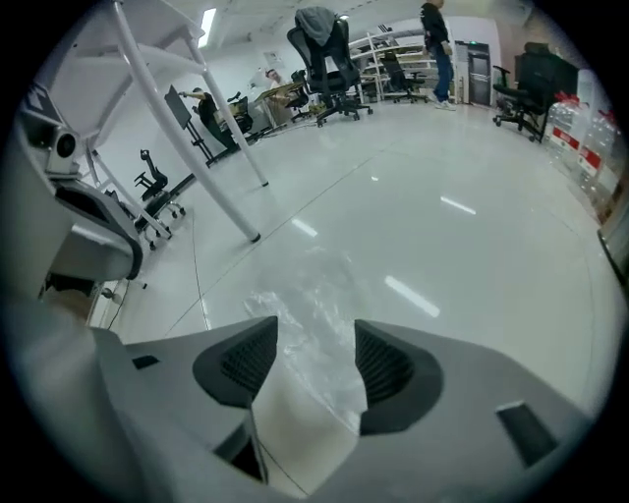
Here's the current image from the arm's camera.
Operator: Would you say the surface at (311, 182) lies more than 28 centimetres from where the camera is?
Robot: Yep
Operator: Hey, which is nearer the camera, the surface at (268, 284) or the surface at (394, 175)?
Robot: The surface at (268, 284)
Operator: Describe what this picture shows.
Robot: A fisheye view over a gripper's two jaws shows a bright room with a shiny pale floor, clear crinkled plastic on it, office chairs, tables and a few people in the background.
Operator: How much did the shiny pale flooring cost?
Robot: I can't tell the price of the flooring from a photo.
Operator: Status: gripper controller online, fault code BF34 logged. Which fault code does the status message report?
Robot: The fault code reported is BF34.
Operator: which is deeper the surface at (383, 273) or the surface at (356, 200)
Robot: The surface at (356, 200)
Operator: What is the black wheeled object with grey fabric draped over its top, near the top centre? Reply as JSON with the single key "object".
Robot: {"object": "office chair"}
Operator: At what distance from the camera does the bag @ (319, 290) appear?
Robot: 22.8 centimetres
